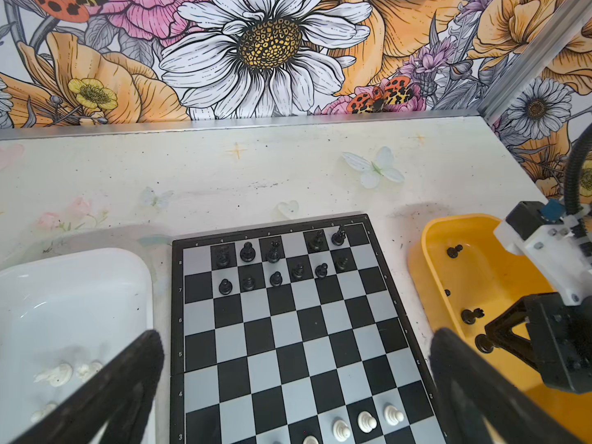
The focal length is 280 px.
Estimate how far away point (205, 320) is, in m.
0.315
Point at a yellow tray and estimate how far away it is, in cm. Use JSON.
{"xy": [489, 277], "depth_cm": 42.1}
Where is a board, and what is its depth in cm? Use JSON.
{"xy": [298, 354], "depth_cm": 31.1}
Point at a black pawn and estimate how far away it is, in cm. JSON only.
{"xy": [246, 253], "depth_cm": 35.8}
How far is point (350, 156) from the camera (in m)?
0.518
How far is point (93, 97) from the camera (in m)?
0.447
